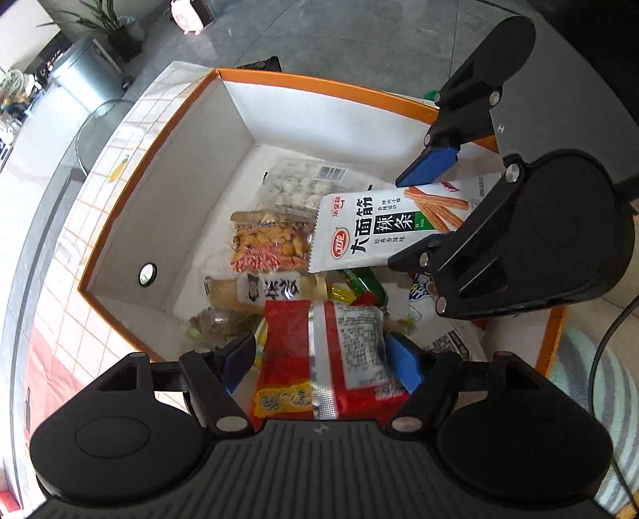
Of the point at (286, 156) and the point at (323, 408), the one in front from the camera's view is the point at (323, 408).
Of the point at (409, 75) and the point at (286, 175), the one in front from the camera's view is the point at (286, 175).
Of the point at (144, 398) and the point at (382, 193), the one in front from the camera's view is the point at (144, 398).
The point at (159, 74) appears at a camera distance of 39.8 inches.
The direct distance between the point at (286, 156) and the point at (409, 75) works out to 31.4 inches.
